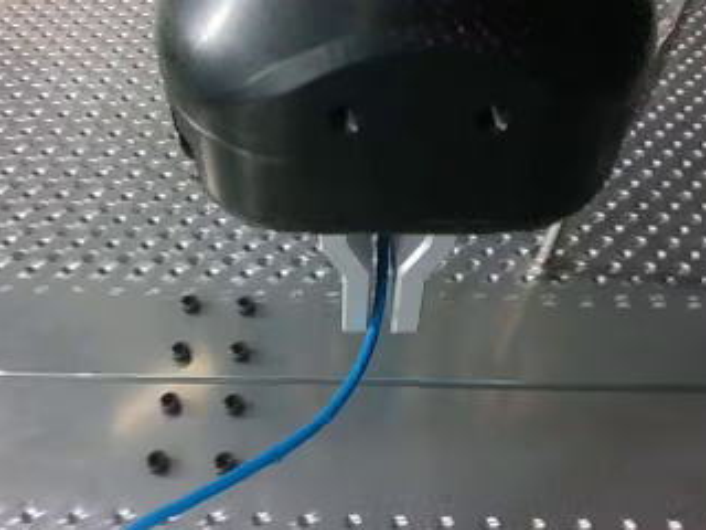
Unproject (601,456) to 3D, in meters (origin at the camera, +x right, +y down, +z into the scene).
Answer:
(0.116, 0.089, 0.316)

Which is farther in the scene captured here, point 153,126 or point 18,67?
point 18,67

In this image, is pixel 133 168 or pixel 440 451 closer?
pixel 440 451

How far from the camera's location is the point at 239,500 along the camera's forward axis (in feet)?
0.963

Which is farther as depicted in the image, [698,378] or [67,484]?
[698,378]

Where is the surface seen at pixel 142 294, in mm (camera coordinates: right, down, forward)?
(-116, 16, 365)

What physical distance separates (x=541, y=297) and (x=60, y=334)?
10.25 inches

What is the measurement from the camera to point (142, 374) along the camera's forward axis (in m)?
0.332

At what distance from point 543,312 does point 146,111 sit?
30.0 centimetres

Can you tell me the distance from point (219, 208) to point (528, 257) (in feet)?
0.616

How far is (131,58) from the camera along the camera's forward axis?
1.677 feet

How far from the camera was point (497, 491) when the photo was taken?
0.991 ft

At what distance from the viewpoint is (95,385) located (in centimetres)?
32.7

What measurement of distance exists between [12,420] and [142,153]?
0.199m

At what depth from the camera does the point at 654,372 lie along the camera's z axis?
348 mm

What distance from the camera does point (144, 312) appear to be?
0.358 m

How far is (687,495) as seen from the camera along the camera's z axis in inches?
12.02

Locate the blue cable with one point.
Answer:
[345, 391]
